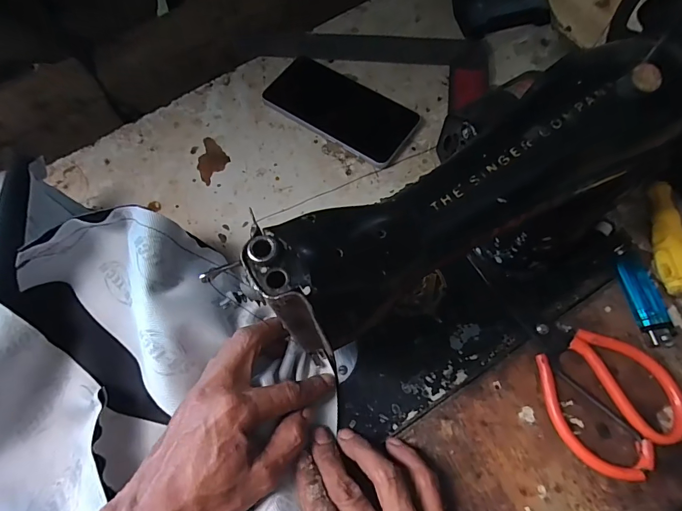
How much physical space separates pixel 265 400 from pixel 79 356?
0.19 m

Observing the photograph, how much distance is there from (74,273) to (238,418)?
0.23 metres

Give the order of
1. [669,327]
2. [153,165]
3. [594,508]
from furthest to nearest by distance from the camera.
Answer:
1. [153,165]
2. [669,327]
3. [594,508]

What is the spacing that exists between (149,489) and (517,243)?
32.7 centimetres

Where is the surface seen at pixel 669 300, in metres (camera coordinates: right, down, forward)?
(0.285, 0.039, 0.351)

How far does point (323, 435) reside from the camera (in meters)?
0.31

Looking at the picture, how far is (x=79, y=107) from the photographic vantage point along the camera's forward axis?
500mm

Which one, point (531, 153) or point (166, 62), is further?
point (166, 62)

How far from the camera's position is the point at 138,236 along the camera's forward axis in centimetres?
32.4

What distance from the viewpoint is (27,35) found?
17.23 inches

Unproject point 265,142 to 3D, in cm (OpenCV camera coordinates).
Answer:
(-8.2, -12.3, 44.0)

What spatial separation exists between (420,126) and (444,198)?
0.25m

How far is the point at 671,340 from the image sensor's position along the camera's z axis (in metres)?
0.33

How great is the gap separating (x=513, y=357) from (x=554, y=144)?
0.20 m

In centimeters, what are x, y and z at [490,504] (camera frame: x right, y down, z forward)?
(11.2, 18.6, 30.2)

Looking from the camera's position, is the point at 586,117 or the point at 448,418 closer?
the point at 586,117

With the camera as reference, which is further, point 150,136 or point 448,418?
point 150,136

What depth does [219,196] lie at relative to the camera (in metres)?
0.42

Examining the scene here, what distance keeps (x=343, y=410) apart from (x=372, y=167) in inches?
9.34

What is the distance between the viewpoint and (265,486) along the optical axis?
0.27m

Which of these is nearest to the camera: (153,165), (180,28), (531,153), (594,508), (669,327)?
(531,153)

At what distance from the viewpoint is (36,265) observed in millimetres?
359

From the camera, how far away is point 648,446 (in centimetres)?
30.3
